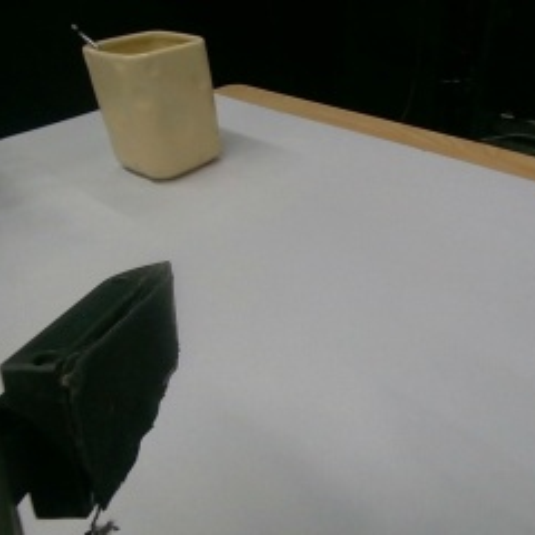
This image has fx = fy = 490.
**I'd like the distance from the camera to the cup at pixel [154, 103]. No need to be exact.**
Around 16 inches.

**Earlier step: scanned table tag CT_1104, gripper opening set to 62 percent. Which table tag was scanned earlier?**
The table tag scanned earlier was CT_1104.

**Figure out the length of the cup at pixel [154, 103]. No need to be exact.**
Roughly 5 inches at its longest.

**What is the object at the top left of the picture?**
It is a pale yellow cup with a thin stick poking out of it.

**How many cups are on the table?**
There is one cup on the table.

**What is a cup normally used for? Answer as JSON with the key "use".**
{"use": "holding drinks"}

